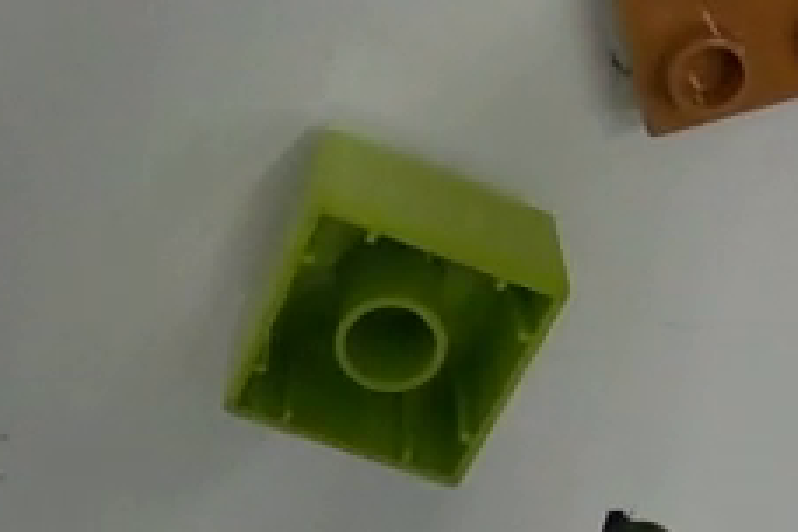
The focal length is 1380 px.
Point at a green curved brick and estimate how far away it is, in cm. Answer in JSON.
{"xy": [414, 299], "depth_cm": 16.1}
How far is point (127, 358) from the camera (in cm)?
19.1
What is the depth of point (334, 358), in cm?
18.0
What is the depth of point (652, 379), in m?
0.190
